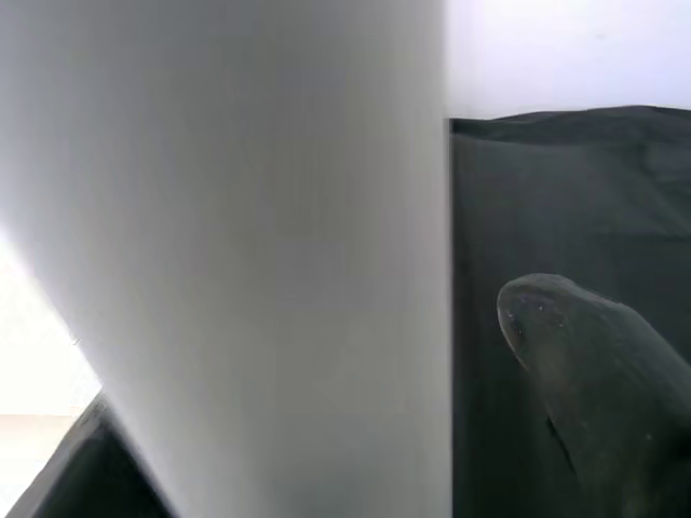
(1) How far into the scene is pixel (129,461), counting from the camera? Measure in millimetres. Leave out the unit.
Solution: 64
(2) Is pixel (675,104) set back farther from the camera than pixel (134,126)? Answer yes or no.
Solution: yes
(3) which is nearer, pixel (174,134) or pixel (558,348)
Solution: pixel (558,348)
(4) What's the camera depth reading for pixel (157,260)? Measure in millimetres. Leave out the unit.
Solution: 87
